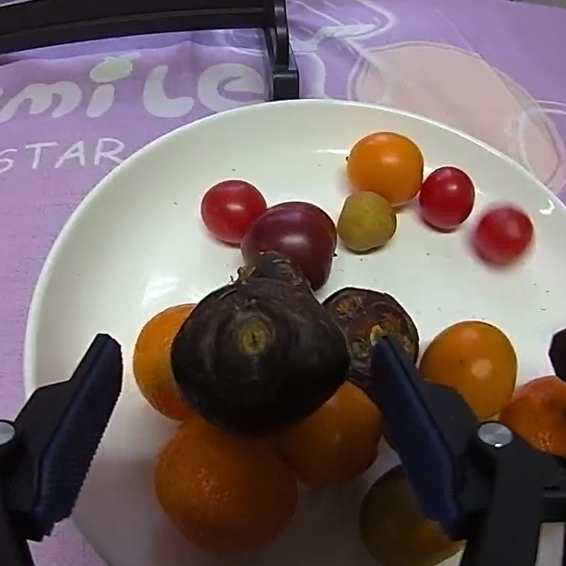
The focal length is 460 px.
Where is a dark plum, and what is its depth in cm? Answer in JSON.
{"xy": [288, 234], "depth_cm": 17.3}
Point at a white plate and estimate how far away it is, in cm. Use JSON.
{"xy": [118, 259], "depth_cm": 19.4}
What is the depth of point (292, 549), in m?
0.127
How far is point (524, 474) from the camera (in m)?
0.060
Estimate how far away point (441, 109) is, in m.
0.279
